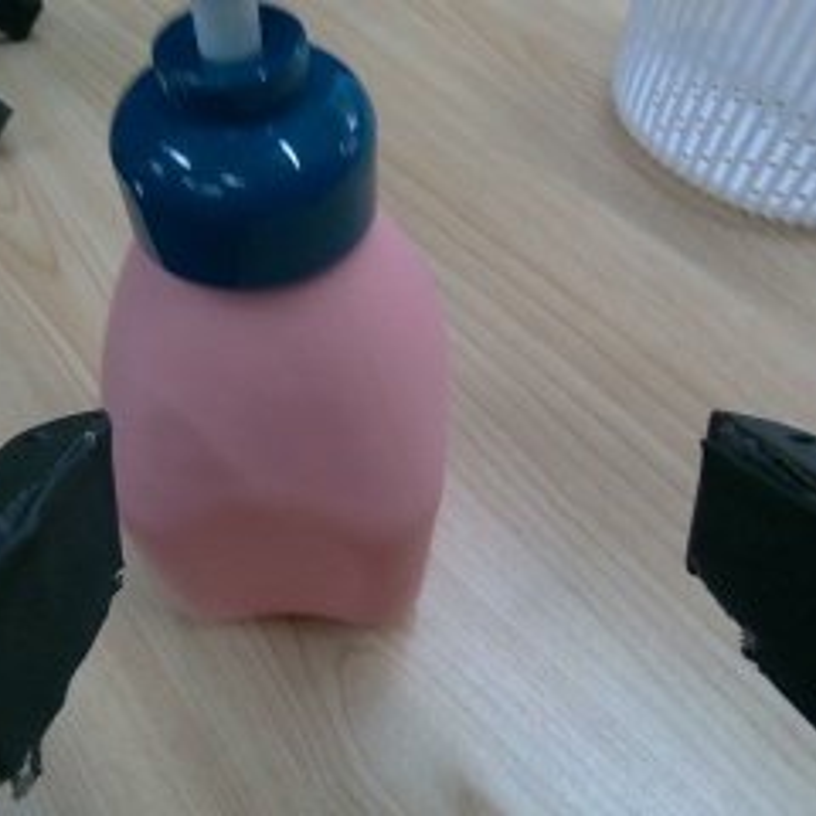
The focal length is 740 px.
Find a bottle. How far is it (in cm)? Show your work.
Pixel: (277, 365)
Opposite edges: (110, 312), (440, 312)
Size in pixels = 440 − 110 = 330 px
Real size ≈ 5.5 cm
Distance from the camera = focal length × real size ÷ size in pixels = 740 × 5.5 ÷ 330 = 12.3 cm
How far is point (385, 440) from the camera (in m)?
0.124
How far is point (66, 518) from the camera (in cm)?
8.0
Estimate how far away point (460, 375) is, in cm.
23.3
